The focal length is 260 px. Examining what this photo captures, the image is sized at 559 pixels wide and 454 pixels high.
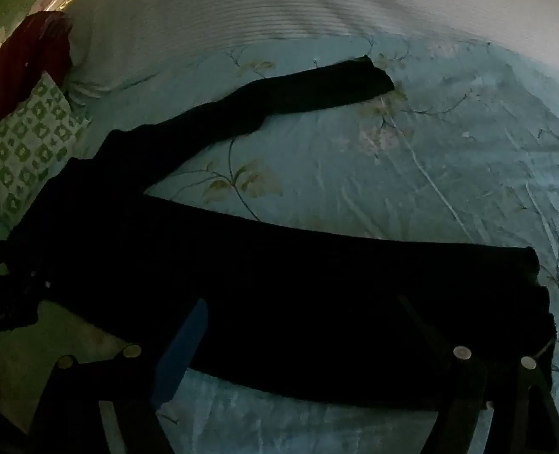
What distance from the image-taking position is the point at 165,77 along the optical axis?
0.48m

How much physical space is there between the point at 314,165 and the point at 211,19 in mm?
419

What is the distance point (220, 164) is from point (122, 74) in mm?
464

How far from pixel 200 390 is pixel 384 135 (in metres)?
0.34

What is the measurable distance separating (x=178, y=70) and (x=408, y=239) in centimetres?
56.4

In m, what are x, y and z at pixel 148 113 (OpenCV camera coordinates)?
(-0.257, -0.218, 0.427)

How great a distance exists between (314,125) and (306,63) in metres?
0.19

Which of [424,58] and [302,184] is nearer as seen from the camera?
[302,184]

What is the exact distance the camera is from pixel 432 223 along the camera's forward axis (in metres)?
0.20

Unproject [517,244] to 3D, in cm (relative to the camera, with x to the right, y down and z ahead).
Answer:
(21.1, 1.5, 16.0)

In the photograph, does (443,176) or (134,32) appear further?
(134,32)

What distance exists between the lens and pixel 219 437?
14.2cm

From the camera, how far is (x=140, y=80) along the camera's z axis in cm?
48.6

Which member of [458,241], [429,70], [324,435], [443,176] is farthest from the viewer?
[429,70]

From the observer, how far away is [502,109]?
0.30m

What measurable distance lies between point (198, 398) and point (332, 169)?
9.80 inches

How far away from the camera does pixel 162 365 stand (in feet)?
0.23

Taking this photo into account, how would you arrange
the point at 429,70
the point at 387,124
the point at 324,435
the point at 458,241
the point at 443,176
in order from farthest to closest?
the point at 429,70 → the point at 387,124 → the point at 443,176 → the point at 458,241 → the point at 324,435

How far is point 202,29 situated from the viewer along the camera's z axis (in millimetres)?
410

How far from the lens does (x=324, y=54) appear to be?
420 millimetres

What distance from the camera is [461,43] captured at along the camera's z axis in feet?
1.29

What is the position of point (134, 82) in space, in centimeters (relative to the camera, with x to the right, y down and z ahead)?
(-35.4, -34.4, 48.8)
